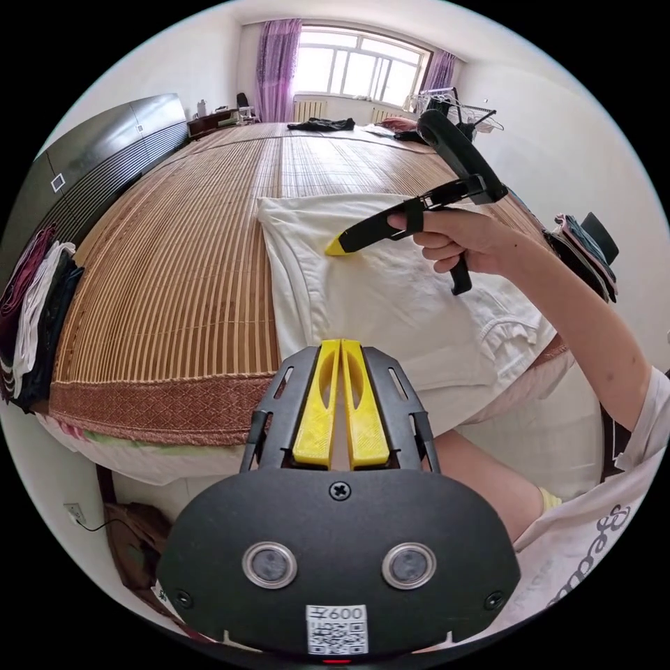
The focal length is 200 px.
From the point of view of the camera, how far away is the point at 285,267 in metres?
0.346

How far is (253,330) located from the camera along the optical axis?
33.9cm

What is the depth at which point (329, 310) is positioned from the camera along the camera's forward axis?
32.0cm

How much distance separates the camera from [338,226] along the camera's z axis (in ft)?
1.384

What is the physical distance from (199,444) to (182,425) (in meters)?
0.044

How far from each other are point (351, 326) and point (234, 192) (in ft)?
2.328

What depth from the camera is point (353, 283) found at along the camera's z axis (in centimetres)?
35.3

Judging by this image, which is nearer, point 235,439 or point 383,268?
point 235,439

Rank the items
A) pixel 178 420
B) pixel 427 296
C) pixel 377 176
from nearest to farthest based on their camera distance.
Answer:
pixel 178 420 → pixel 427 296 → pixel 377 176

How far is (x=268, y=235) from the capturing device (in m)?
0.384

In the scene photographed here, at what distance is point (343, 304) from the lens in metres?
0.331

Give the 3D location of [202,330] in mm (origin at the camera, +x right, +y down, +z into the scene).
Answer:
(-260, -23, 318)

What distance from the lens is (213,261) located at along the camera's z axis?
1.284 feet

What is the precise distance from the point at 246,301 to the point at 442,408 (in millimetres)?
416

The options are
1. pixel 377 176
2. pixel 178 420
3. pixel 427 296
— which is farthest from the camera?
pixel 377 176

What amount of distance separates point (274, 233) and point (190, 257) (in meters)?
0.247

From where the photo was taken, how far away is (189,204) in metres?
0.500

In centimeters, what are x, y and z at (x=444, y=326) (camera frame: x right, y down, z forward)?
(20.4, -3.2, 35.1)

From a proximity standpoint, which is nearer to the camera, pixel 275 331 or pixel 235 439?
pixel 235 439

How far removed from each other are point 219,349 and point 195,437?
0.155 meters

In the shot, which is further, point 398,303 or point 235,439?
point 398,303

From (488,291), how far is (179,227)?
37.66 inches

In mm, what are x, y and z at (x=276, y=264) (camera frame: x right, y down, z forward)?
(-116, -146, 336)
